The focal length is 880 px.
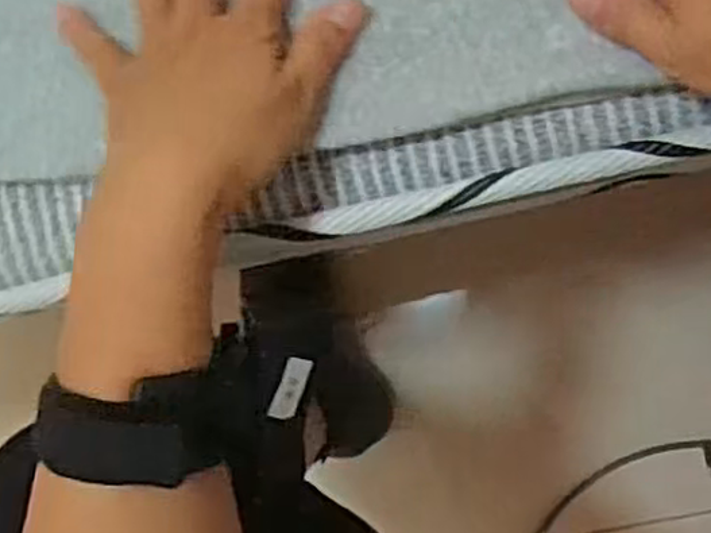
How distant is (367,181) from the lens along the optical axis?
364 mm

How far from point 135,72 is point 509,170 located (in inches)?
6.01

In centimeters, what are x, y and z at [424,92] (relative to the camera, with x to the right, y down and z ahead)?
(2.8, -6.9, 34.4)

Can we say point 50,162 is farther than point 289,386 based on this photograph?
Yes

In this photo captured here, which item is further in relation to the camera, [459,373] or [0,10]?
[459,373]

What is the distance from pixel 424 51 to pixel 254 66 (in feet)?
0.226

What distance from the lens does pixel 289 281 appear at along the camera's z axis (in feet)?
2.631

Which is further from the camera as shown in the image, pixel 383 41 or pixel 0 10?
pixel 0 10

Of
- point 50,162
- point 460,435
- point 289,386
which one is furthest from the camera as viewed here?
point 460,435

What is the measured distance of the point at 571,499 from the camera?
770 millimetres

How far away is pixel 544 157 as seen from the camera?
0.346 meters

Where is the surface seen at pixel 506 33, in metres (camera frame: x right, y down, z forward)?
(0.061, -0.093, 0.340)

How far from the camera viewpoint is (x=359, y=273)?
2.656 ft

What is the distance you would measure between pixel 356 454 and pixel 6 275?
0.462m

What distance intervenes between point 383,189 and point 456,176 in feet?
0.101

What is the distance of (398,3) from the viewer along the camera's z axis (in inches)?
13.88

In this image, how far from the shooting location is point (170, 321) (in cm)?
30.6

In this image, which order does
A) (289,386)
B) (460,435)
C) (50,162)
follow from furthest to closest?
(460,435)
(50,162)
(289,386)

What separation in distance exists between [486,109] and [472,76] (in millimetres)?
15

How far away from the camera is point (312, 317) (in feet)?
2.649

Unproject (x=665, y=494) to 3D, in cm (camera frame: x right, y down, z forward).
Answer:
(25.8, 18.8, 71.7)

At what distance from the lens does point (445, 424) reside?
81.1 centimetres

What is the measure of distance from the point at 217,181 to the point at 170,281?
0.037 metres
